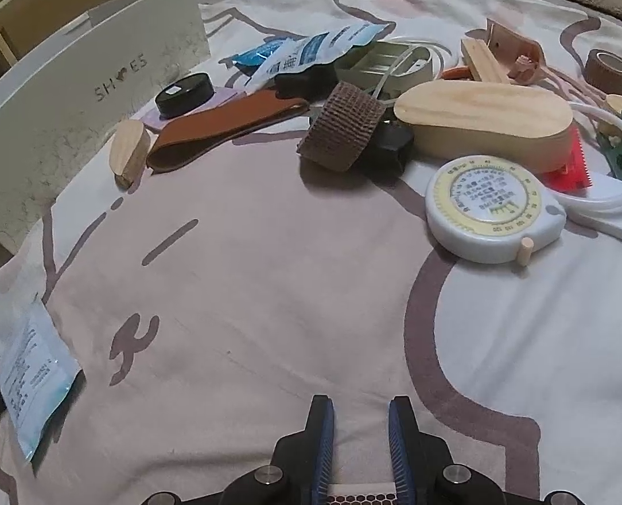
- Which lies at the greater depth: the bed sheet at <256, 280> or point <275, 360>?
- It would be the bed sheet at <256, 280>.
- Kindly provide the distance between point <275, 360> and the long oval wooden block at <485, 118>.
- Around 136 mm, point to point.
- Which object has the greater depth, the brown leather pouch at <226, 125> or the long oval wooden block at <485, 118>?
- The brown leather pouch is further.
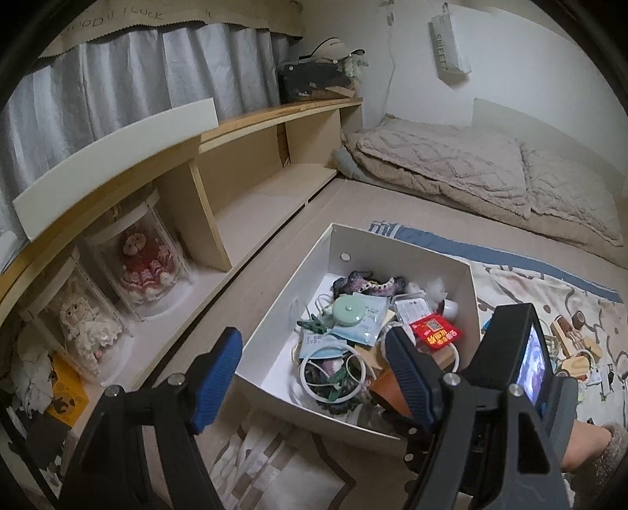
- Which lies at the greater depth: the sleeve at <386, 390> or point <490, 301>?
- It would be point <490, 301>.
- Kindly provide the distance between the sleeve at <386, 390> and point <490, 301>.
- Around 367 mm, point to point.
- Which object has the greater depth, point <481, 216> or point <163, 88>?
- Point <481, 216> is further.
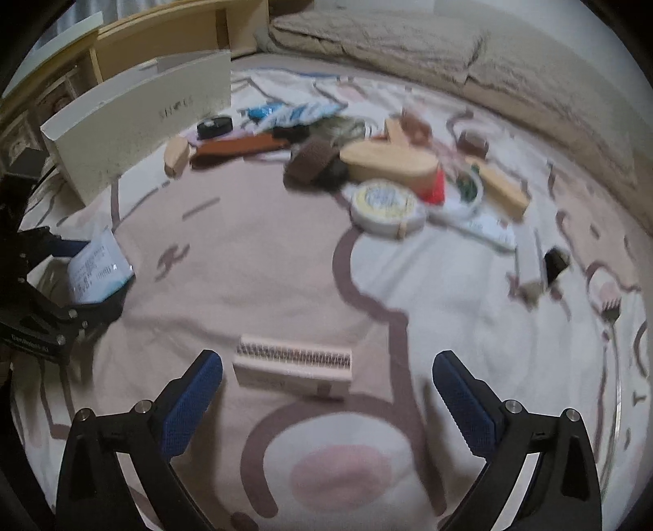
- Which lies at the greater depth: the tape measure at <385, 206> or the matchbox at <294, 368>?
- It would be the tape measure.
- Kindly provide the distance between the matchbox at <294, 368> and the tape measure at <385, 206>.
- Around 130 mm, point to point.
- Which object has the greater depth, point <273, 172> or point <466, 278>?
- Point <273, 172> is further.
